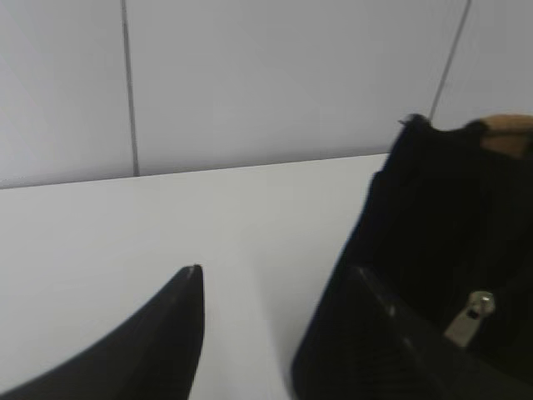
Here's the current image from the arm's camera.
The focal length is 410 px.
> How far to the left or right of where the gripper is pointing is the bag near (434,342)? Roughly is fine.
3 cm right to line up with the bag near (434,342).
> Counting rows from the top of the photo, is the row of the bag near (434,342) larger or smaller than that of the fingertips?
The row number is larger for the bag near (434,342).
